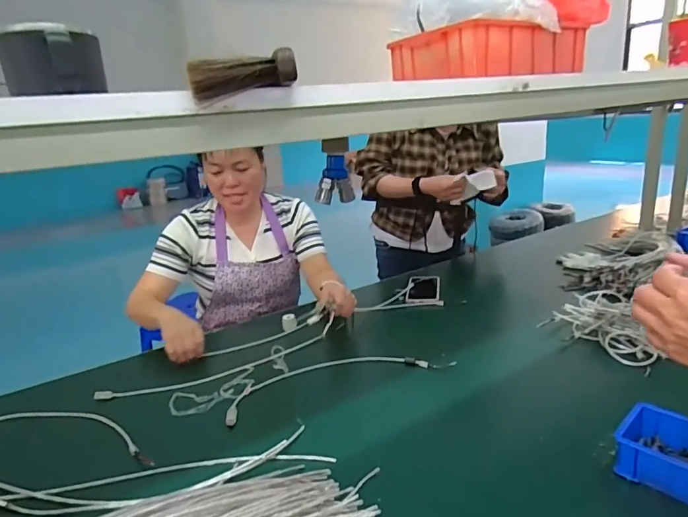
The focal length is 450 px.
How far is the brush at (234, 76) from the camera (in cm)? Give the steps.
Opposite edges: (189, 85), (295, 62)
Real span across the view ~ 8.6 cm
Span in the image = sqrt((295 - 189)**2 + (85 - 62)**2) = 108 px
Distance from the camera = focal length * real span / span in the image = 450 * 8.6 / 108 = 35.8 cm
